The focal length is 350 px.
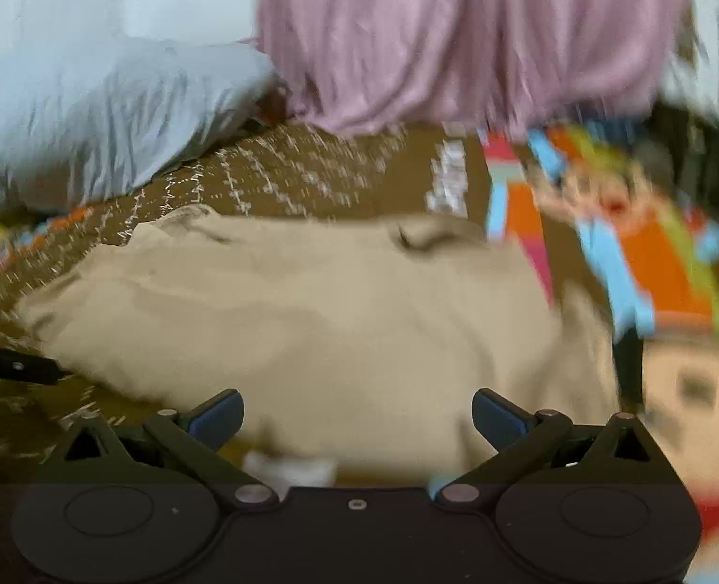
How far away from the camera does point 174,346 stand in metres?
0.276

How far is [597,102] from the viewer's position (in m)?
1.023

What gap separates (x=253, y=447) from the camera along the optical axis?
0.631 feet

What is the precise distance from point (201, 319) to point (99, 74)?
2.605ft

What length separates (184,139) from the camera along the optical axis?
2.532ft

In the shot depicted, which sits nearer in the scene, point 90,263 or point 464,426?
point 464,426

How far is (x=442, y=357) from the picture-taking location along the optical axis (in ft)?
0.843

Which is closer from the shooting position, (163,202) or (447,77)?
(163,202)

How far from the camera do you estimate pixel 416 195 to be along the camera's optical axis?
1.975ft

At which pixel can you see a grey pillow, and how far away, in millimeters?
(93, 118), 579 millimeters

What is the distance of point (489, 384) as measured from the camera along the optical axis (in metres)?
0.224

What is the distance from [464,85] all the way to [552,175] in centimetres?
60.2

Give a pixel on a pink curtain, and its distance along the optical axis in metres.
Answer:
(448, 61), 1.024 metres

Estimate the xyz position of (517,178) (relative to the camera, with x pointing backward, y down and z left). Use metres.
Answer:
(-0.694, -0.250, -0.343)

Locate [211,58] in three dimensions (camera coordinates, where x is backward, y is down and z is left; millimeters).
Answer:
(-861, -734, 458)

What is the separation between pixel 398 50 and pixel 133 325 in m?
1.072

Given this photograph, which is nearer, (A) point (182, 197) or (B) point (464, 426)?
(B) point (464, 426)

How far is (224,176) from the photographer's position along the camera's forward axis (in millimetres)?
723

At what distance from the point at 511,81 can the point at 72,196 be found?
143.5cm
